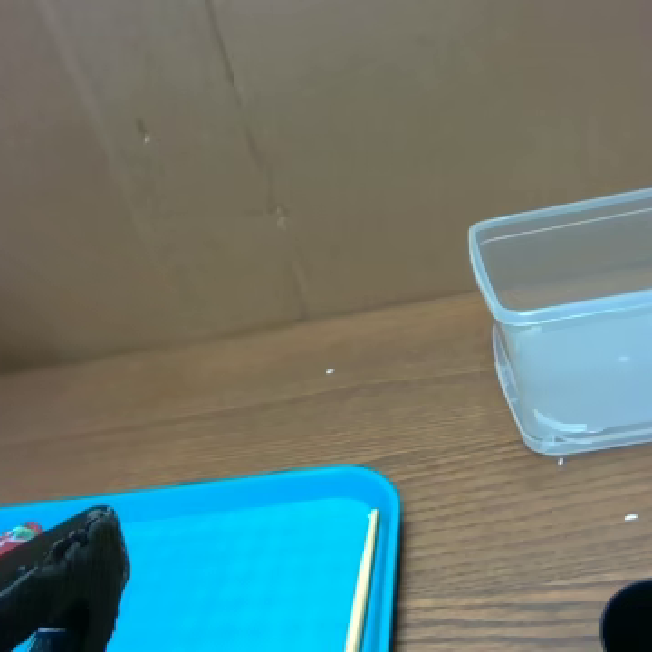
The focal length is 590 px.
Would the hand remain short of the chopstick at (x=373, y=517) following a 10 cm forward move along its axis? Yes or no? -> Yes.
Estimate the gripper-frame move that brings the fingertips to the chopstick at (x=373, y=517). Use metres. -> 0.018 m to the left; 0.176 m down; 0.196 m forward.
